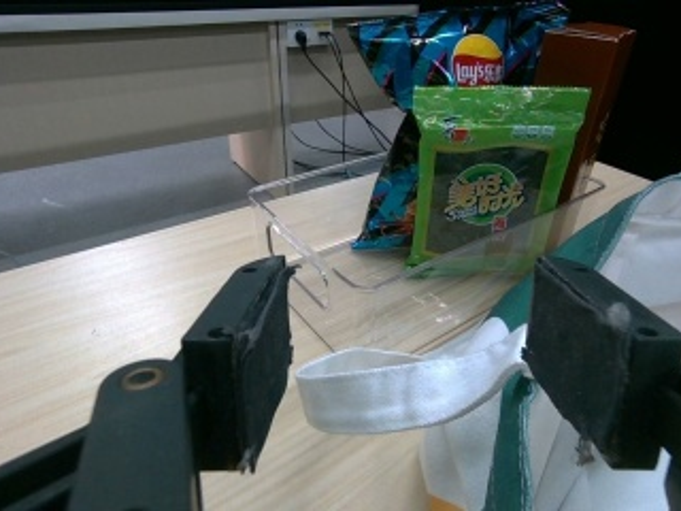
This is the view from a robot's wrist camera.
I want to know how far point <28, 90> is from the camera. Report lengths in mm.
1209
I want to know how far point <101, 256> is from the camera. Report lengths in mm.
421
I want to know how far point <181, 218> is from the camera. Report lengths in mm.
1745
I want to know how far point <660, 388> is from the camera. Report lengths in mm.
68
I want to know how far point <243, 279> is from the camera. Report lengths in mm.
87
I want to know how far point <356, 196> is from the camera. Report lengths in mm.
433
